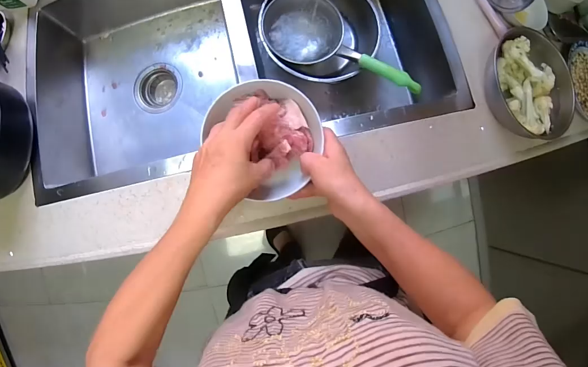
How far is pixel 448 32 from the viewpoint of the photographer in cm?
49.7

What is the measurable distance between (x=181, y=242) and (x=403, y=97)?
1.733ft

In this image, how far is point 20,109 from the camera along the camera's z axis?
17.85 inches

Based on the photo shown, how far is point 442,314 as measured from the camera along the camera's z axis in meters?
0.327

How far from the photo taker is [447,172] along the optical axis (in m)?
0.495

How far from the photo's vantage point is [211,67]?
665 mm

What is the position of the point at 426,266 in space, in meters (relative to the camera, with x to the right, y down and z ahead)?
(0.140, 0.087, 0.341)

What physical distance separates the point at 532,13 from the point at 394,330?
0.603m

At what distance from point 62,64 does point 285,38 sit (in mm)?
491

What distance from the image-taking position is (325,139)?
42.2 centimetres

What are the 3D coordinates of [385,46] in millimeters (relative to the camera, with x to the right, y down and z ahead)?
(194, -282, 667)

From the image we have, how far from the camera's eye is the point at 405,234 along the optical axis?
1.165 feet

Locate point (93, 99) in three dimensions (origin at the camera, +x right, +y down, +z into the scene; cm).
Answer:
(-43.5, -17.9, 65.1)

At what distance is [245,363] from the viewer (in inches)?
8.89

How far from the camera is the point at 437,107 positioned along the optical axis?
0.500 meters
